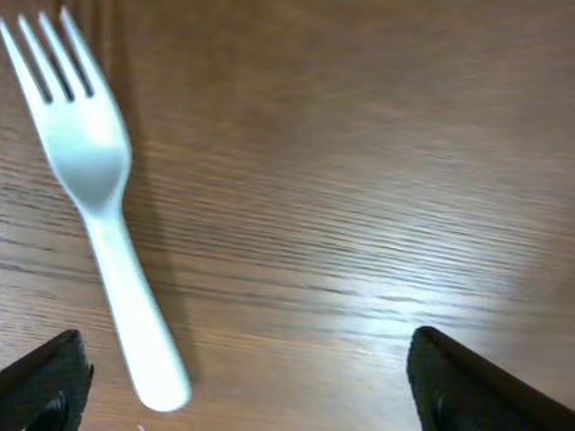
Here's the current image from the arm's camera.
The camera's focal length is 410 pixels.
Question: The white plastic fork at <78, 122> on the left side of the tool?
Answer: Yes

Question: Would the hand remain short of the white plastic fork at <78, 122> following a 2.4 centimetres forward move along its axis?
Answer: Yes

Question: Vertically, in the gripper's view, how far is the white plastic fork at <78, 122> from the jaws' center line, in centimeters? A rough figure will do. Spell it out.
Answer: Four centimetres up

